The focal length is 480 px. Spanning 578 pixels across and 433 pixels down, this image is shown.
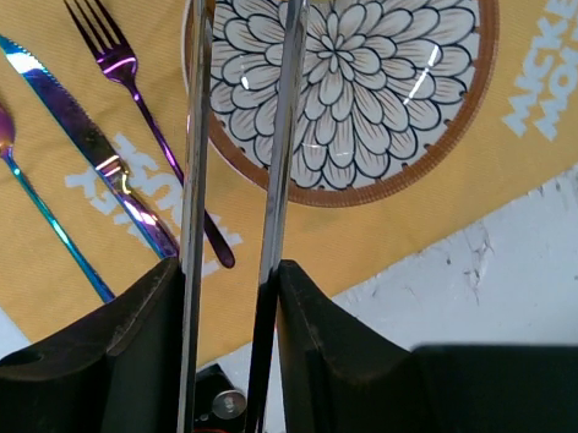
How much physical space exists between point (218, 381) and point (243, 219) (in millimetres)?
150

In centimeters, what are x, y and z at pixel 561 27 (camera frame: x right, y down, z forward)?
(20.1, -14.0, 36.8)

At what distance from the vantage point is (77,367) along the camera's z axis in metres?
0.063

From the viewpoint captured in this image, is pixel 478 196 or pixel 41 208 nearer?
pixel 41 208

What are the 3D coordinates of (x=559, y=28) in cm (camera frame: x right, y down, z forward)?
(20.0, -13.9, 36.8)

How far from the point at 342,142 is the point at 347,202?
0.146 ft

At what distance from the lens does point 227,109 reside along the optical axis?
0.309 meters

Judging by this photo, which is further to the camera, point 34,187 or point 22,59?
point 34,187

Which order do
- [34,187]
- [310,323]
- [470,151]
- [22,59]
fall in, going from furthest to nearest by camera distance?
1. [470,151]
2. [34,187]
3. [22,59]
4. [310,323]

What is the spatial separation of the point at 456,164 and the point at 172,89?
0.739ft

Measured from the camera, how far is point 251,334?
1.295 feet

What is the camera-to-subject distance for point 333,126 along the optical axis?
1.125ft

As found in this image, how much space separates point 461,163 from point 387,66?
0.104 m

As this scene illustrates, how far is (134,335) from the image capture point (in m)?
0.087

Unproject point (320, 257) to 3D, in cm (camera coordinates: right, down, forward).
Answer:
(2.4, 3.3, 38.5)

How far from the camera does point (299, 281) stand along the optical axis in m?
0.121

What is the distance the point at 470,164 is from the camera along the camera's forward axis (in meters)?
0.390

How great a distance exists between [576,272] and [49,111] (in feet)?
1.517

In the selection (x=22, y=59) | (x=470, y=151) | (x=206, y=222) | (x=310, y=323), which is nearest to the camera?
(x=310, y=323)

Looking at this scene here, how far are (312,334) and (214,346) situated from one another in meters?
0.323

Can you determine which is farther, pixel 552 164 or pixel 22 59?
pixel 552 164

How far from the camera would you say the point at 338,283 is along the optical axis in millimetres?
398

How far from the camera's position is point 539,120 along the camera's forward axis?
392 millimetres
